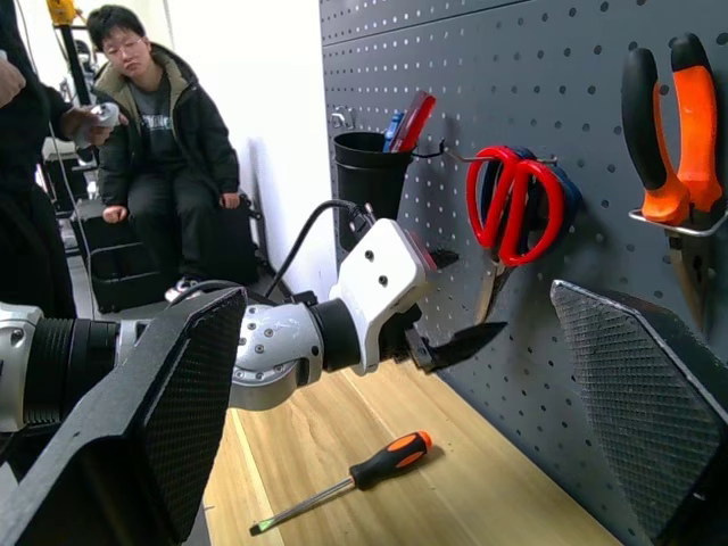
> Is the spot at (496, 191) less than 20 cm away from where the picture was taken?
No
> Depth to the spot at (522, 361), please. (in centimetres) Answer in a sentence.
It's 44.0 cm away.
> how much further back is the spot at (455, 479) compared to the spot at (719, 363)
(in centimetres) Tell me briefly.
About 35.7 cm.
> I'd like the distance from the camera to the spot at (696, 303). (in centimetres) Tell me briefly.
About 26.2 cm.
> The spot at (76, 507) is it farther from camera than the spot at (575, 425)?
No
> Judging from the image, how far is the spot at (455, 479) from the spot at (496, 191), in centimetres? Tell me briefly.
Approximately 27.3 cm.
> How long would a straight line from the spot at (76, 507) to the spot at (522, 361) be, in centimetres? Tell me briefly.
Roughly 43.6 cm in a straight line.
